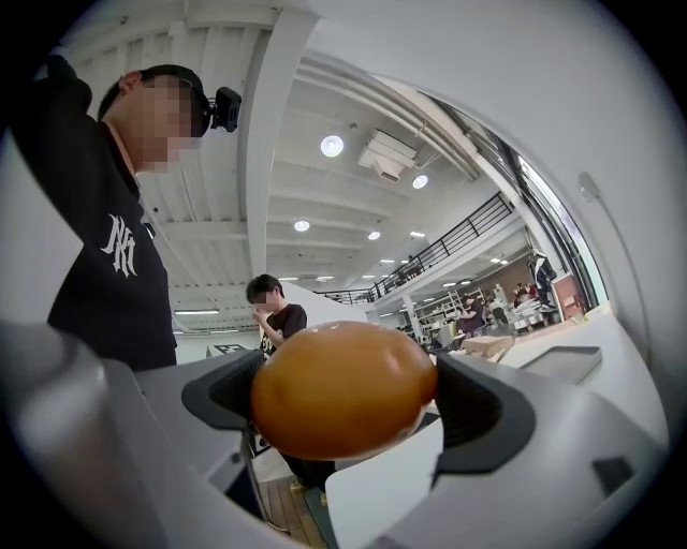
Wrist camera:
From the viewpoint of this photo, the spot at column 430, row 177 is 17.4 feet away.
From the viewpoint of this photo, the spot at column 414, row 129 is 10.3 feet away.
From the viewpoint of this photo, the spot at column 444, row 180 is 17.6 feet away.
